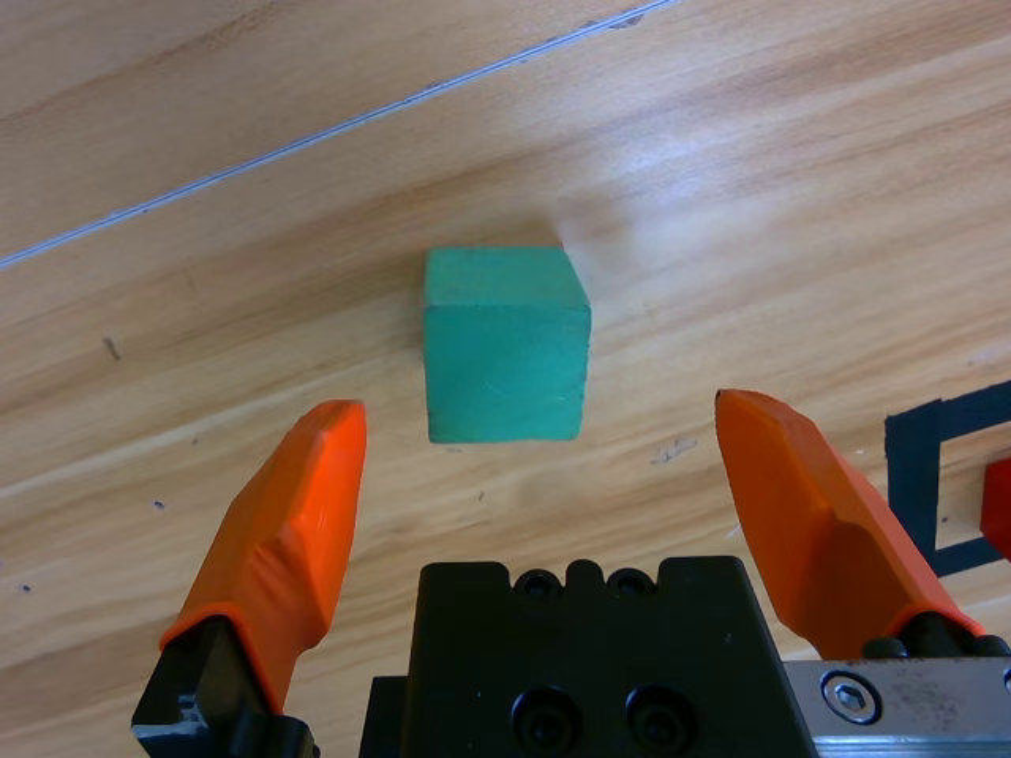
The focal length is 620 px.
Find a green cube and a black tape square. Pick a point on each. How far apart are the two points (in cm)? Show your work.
Green cube: pixel (506, 341), depth ~ 15.0 cm
Black tape square: pixel (932, 476), depth ~ 24.0 cm
Offset in the image plane ~ 17.3 cm
Depth offset = 24.0 - 15.0 = 9.0 cm
Distance = sqrt(offset in the image plane**2 + depth offset**2) = sqrt(17.3**2 + 9.0**2) = 19.5 cm
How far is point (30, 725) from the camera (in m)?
0.279
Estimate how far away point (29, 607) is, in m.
0.241
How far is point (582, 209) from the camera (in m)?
0.176
